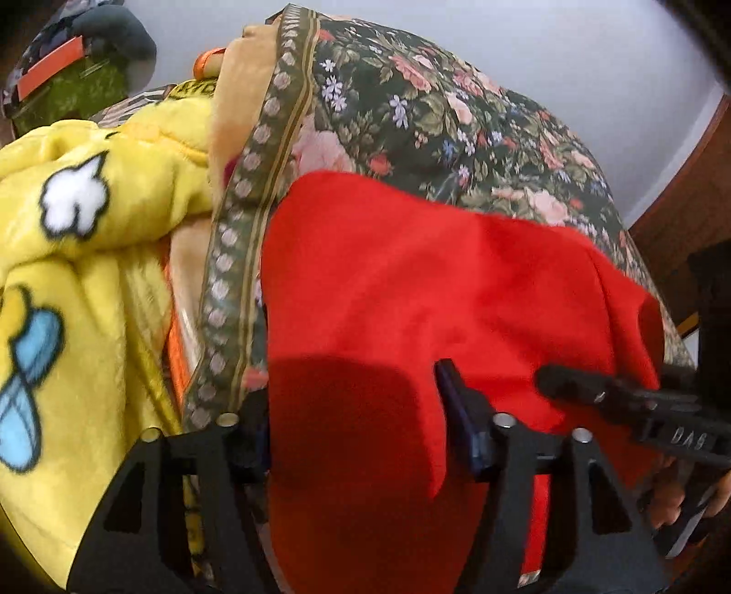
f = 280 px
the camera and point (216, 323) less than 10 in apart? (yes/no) Yes.
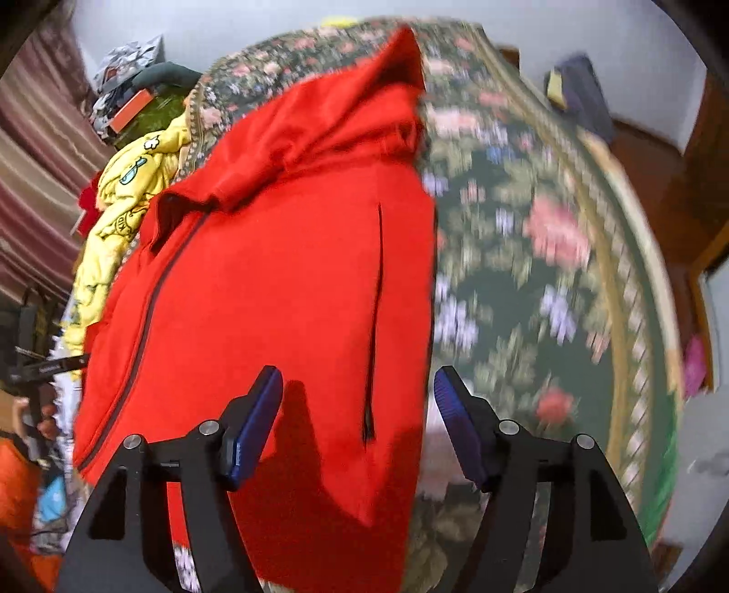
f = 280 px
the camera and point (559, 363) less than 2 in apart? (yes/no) No.
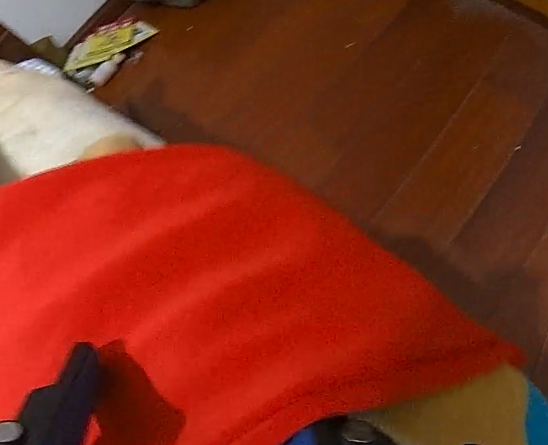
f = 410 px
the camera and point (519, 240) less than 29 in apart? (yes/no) Yes.
